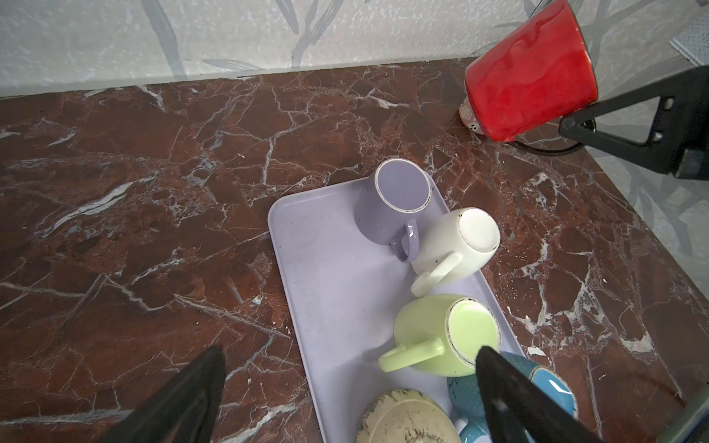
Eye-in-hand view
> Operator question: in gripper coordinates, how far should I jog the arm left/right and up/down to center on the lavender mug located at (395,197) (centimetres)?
5.3 centimetres to the right, then 2.2 centimetres down.
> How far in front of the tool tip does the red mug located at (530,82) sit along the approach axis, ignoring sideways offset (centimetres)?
17.5 centimetres.
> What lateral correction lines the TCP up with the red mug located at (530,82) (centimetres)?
15.4 centimetres to the right.
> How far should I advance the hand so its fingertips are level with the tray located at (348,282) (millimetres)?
200 millimetres.
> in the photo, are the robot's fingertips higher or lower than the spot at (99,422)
Higher.
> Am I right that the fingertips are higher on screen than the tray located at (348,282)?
No.
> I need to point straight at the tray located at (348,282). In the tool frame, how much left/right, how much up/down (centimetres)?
0.3 centimetres to the left, then 12.9 centimetres down.
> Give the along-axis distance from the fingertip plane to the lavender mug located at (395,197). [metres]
0.213 metres.
